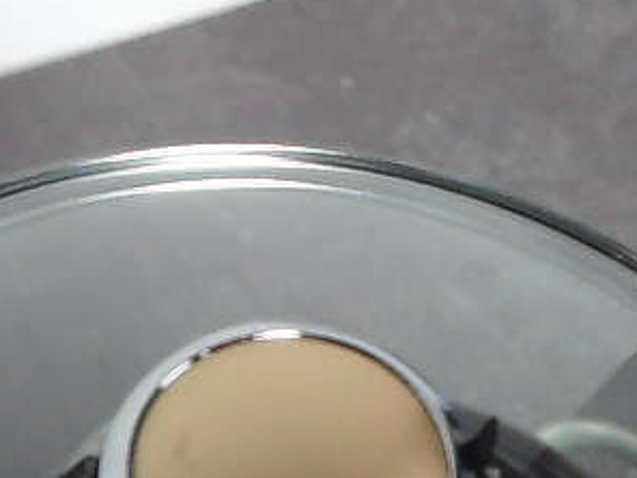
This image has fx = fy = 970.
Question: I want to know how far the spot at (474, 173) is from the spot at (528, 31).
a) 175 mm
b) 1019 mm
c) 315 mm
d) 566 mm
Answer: a) 175 mm

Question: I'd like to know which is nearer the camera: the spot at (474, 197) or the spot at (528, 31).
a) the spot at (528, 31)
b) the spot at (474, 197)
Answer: b) the spot at (474, 197)

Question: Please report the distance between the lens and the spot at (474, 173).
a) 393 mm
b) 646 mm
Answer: b) 646 mm

